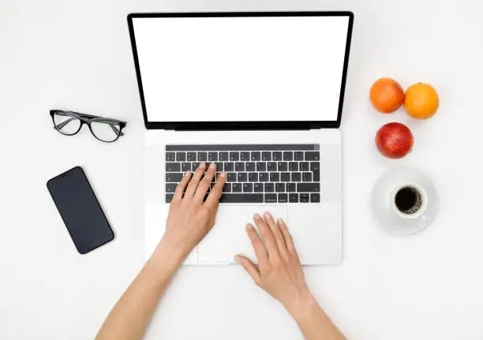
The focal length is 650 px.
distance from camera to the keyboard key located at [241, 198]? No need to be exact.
About 113 cm
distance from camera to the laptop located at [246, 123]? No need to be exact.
About 113 cm
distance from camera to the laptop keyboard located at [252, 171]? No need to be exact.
About 113 cm
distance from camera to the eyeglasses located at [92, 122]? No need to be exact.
About 115 cm
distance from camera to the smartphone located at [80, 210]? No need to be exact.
About 115 cm
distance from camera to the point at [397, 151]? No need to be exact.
About 110 cm
